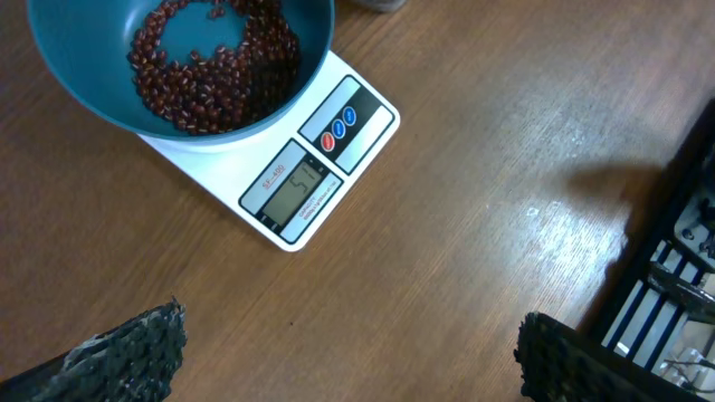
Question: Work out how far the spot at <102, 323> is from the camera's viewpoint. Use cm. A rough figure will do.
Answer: 28 centimetres

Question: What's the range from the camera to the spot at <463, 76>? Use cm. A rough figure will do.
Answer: 34 centimetres

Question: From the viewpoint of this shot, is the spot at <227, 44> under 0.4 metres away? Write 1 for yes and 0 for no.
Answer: 1

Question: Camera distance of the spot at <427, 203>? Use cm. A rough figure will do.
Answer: 33 centimetres

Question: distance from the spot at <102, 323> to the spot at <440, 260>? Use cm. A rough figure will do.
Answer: 28 centimetres

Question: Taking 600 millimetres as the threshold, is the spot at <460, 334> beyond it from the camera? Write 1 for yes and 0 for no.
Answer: 0

